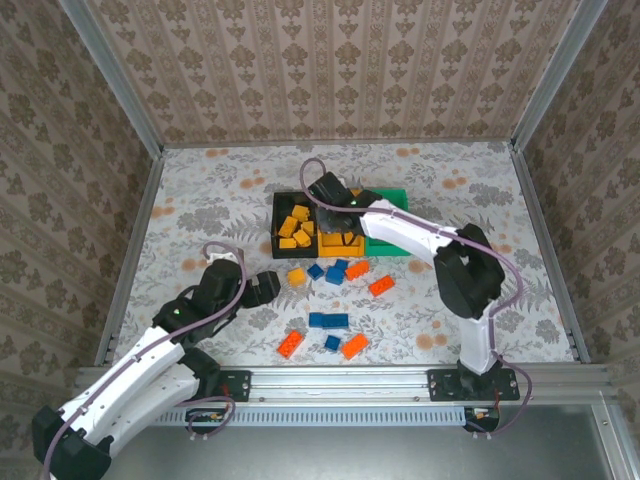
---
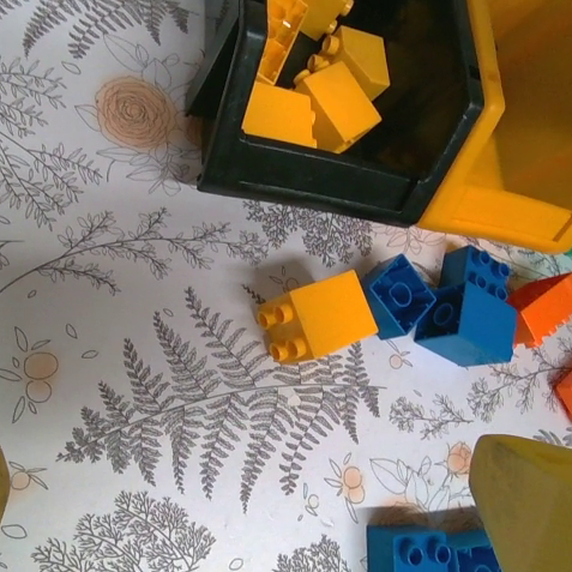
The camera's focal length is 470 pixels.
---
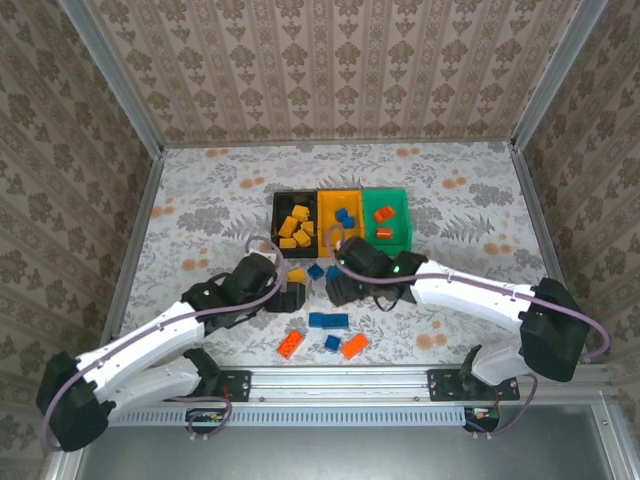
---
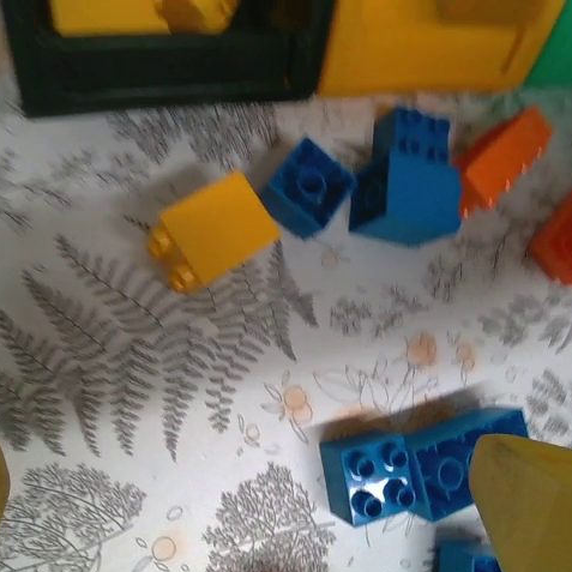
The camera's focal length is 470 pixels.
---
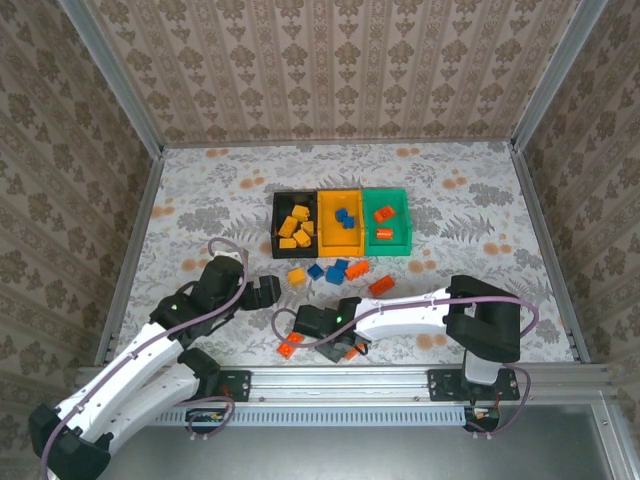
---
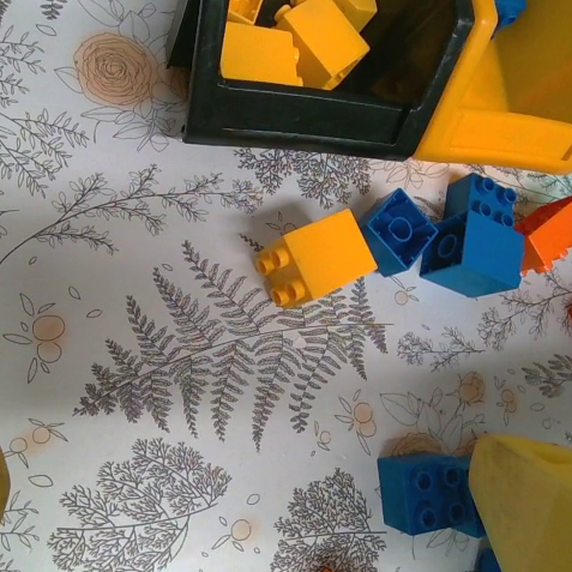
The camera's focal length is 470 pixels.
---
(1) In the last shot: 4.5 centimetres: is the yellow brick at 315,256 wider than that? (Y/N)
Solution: N
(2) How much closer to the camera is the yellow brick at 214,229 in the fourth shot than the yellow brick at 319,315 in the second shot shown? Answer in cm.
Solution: 2.9
